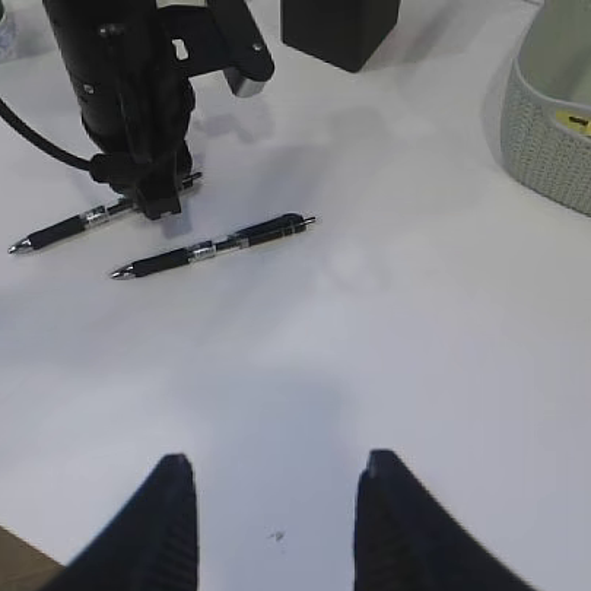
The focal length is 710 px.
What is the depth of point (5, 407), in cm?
45.2
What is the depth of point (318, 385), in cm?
45.1
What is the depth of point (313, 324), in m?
0.473
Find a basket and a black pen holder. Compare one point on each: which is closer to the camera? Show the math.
Basket: pixel (575, 146), depth ≈ 45.3 cm
Black pen holder: pixel (339, 32), depth ≈ 56.1 cm
Compare the depths: 45.3 < 56.1
Answer: basket
